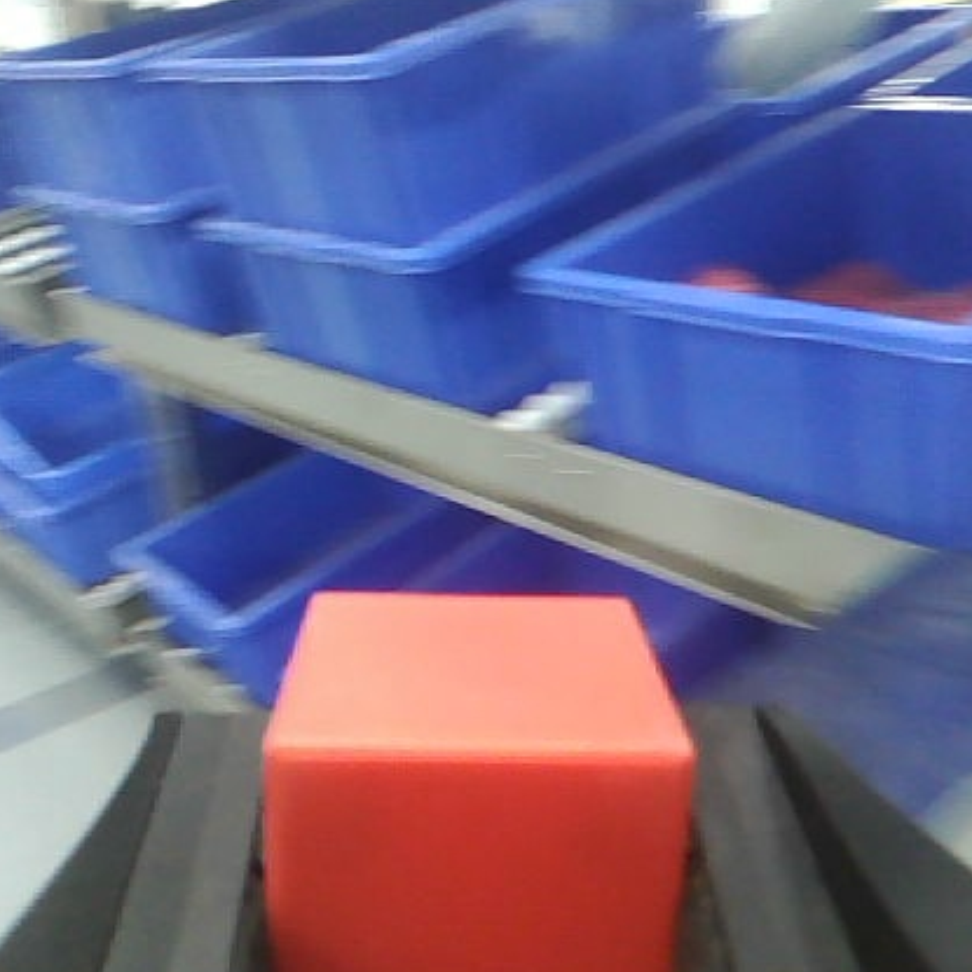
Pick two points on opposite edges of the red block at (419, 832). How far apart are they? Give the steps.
Real size ~ 3.1 cm
Edges: (265, 832), (689, 832)
Apparent size = 689 - 265 = 424 px
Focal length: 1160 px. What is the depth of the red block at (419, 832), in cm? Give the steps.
Distance from the camera = focal length * real size / apparent size = 1160 * 3.1 / 424 = 8.5 cm
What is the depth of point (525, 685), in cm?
9.6
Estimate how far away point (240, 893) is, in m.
0.087
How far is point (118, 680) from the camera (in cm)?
243.5
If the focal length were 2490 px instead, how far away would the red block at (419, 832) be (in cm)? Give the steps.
Distance from the camera = focal length * real size / apparent size = 2490 * 3.1 / 424 = 18.2 cm
